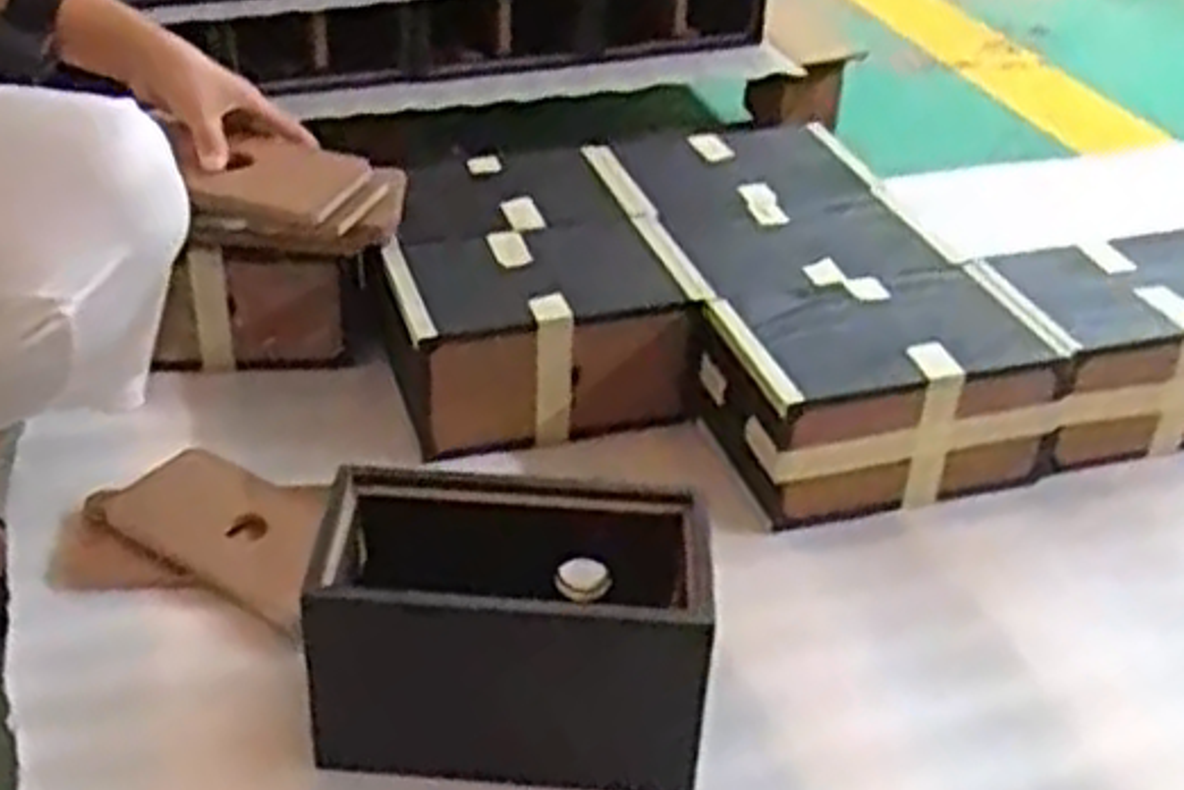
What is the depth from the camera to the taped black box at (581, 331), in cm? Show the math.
Opposite edges: (388, 352), (691, 311)
True span across the view ≈ 23.8 cm
Span in pixels = √((691 − 388)² + (352 − 311)²) = 306 px
Focal length ≈ 1380 px
Depth = focal length × true span / span in pixels = 1380 × 23.8 / 306 = 107.3 cm
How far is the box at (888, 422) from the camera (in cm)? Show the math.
Opposite edges: (700, 417), (1067, 372)
True span across the view ≈ 27.0 cm
Span in pixels = √((1067 − 700)² + (417 − 372)²) = 370 px
Depth = focal length × true span / span in pixels = 1380 × 27.0 / 370 = 100.7 cm
